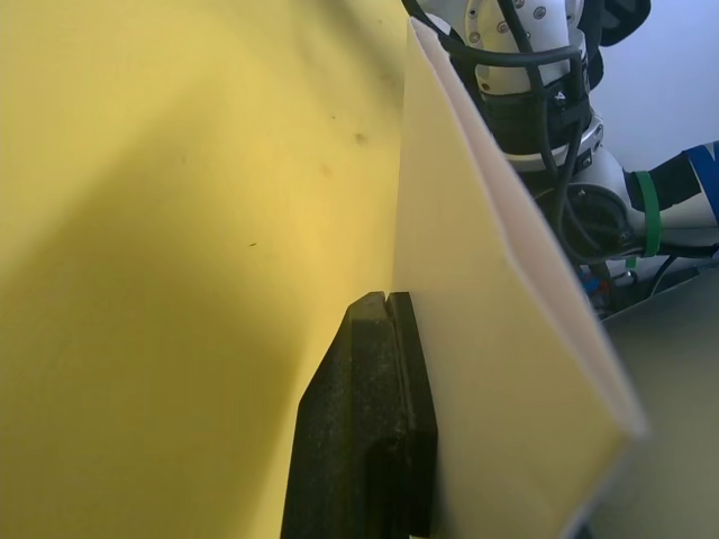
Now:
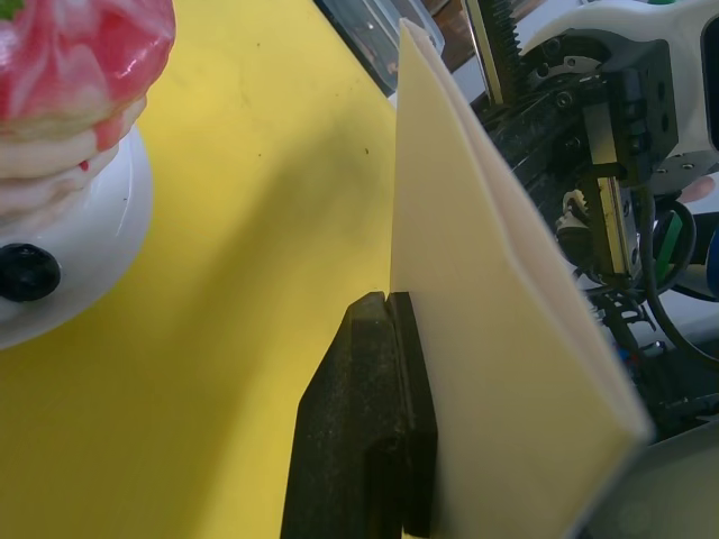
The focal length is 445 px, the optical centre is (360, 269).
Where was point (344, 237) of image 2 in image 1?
[334, 104]
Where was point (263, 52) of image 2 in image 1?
out of view
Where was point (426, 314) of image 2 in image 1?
on the gripper
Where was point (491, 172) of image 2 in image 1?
on the gripper
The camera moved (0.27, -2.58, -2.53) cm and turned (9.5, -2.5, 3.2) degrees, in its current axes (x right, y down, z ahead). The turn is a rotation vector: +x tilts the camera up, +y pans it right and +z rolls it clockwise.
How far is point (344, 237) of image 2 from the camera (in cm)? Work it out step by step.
Same point in image 1: (334, 104)
Lens distortion: small
With the camera's turn undone = (334, 104) rotated by (-9.5, 2.5, -3.2) degrees = (347, 185)
Disparity in y = 185 - 237 = -52 px
Pixels from centre = 185 - 269 = -84 px
Depth = (focal length * move down - pixels from centre * move ahead) / disparity = (445 * (-2.58) - (-84) * (-2.53)) / (-52) = (-1148.1 - 212.52) / (-52) = -1360.62 / (-52) = 26.2 cm
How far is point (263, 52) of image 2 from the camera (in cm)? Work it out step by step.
Same point in image 1: out of view, so can't triangulate
Estimated depth: about 29.5 cm
